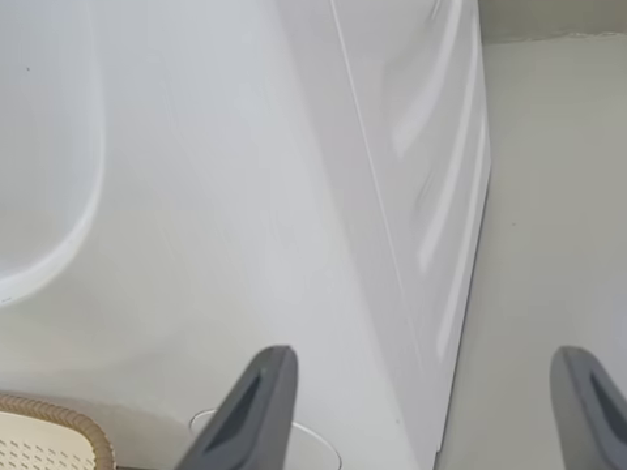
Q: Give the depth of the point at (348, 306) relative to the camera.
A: 30.2 centimeters
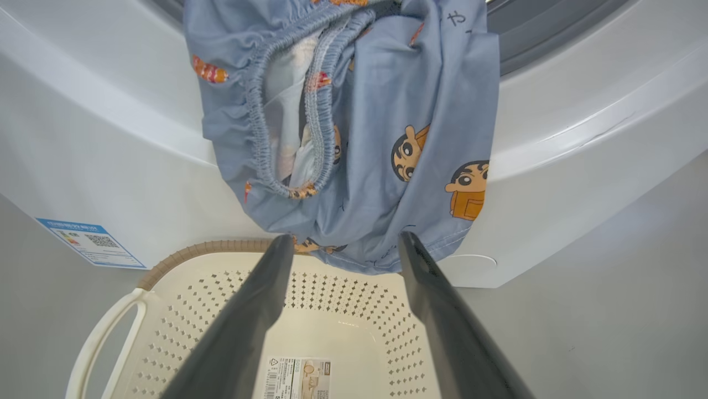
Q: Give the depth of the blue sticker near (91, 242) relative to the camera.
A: 29.2 centimeters
